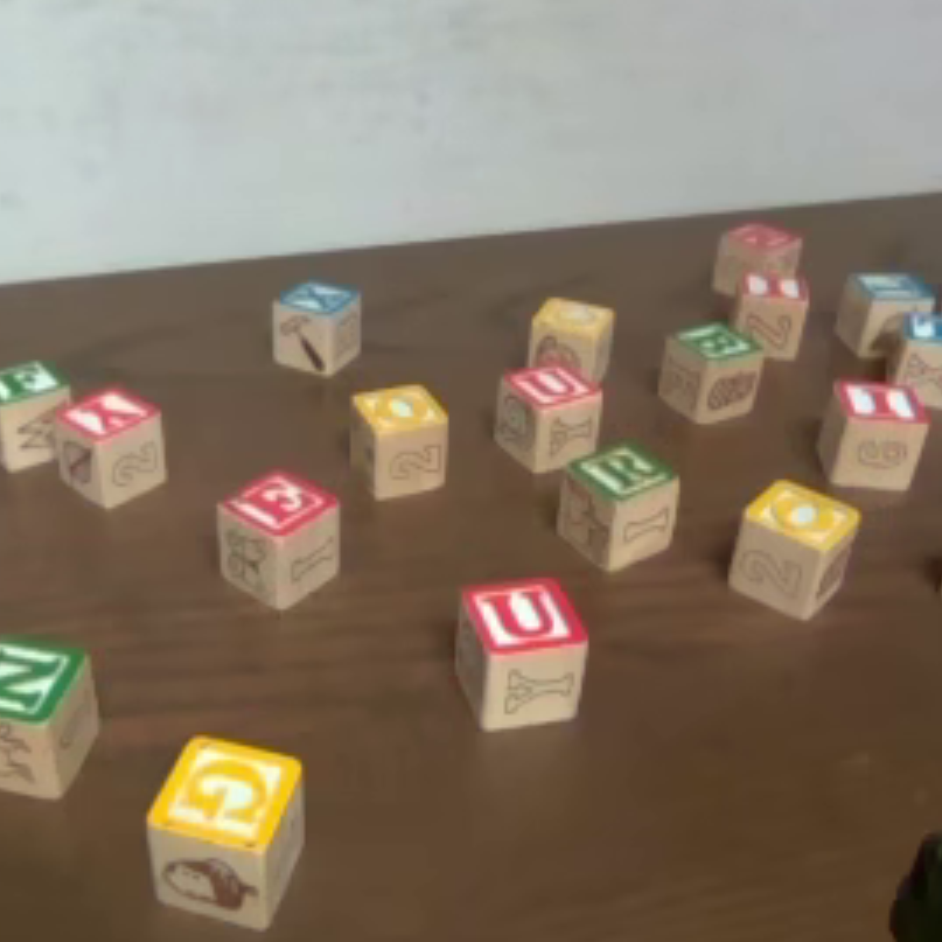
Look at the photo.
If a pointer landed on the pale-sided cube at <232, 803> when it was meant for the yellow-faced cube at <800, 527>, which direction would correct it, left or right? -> right
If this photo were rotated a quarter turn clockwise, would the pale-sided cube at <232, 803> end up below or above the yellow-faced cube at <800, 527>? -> above
